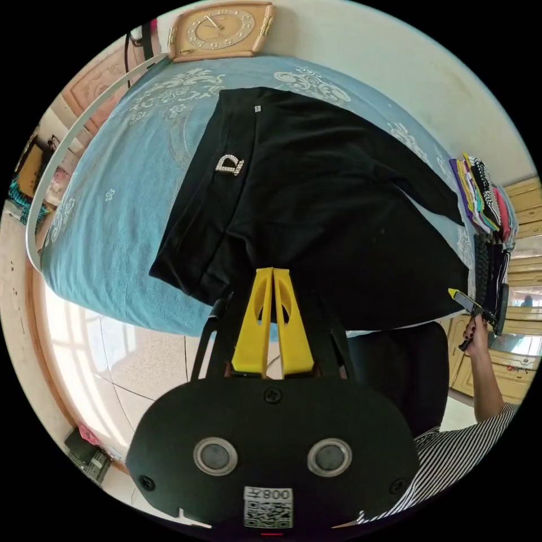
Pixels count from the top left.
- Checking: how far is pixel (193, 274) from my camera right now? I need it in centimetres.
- 15.4 centimetres
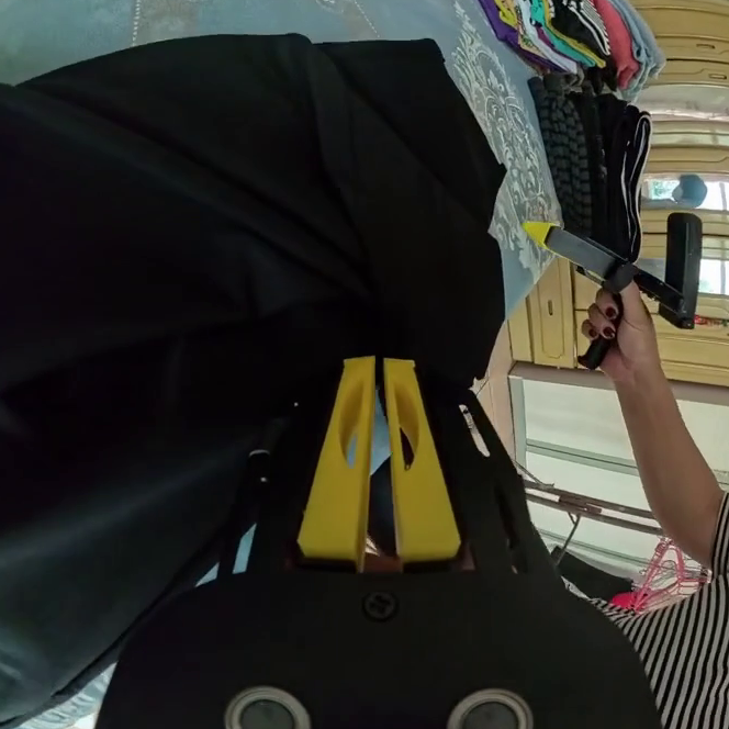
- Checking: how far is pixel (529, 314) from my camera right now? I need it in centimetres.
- 140.6 centimetres
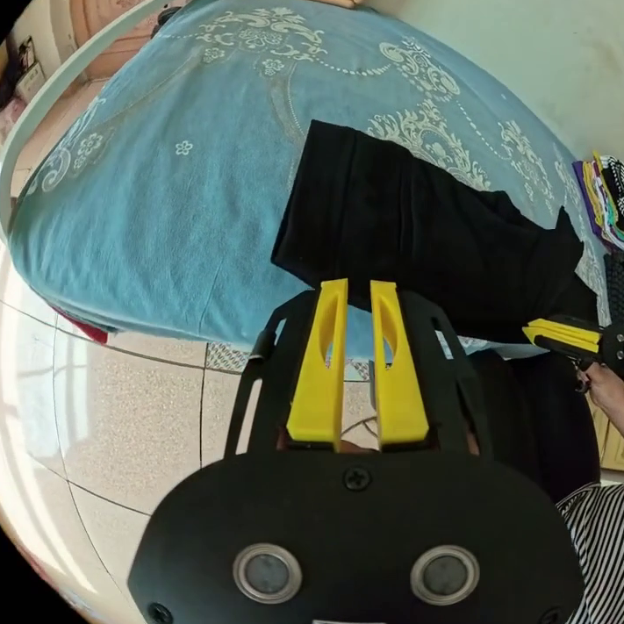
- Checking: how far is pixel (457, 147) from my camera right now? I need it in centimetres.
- 31.3 centimetres
